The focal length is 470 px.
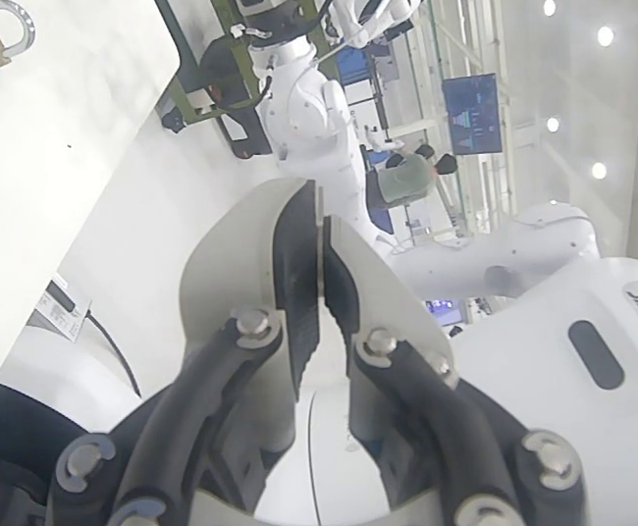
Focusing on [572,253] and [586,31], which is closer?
[572,253]

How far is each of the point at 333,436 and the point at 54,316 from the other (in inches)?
34.89

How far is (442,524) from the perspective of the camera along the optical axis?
6.7 cm

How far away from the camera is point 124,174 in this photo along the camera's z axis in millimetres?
1633

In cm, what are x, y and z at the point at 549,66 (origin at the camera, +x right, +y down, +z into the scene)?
(251.4, -213.8, 482.7)

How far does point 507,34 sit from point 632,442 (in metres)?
5.740

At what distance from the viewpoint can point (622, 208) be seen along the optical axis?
4833 millimetres

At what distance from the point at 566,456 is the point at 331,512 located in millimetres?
391

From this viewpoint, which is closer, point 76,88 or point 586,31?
point 76,88

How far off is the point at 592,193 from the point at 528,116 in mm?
1154

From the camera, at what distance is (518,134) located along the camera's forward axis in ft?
17.569

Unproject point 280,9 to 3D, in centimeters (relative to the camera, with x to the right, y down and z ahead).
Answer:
(-4.3, -28.0, 49.5)

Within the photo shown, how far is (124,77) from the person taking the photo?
547 millimetres

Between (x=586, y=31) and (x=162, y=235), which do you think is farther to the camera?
(x=586, y=31)

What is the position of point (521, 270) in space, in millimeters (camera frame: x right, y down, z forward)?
(259, 10, 593)

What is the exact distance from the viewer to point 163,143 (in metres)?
1.970

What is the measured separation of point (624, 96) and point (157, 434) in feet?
17.416

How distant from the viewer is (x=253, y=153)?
2.867 metres

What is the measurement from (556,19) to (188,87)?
4.245 metres

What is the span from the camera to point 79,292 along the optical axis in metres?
1.189

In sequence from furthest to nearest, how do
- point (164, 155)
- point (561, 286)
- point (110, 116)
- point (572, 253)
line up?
point (164, 155) → point (572, 253) → point (110, 116) → point (561, 286)

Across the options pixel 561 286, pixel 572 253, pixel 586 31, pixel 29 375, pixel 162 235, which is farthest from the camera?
pixel 586 31

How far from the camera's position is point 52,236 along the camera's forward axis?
38.2 cm
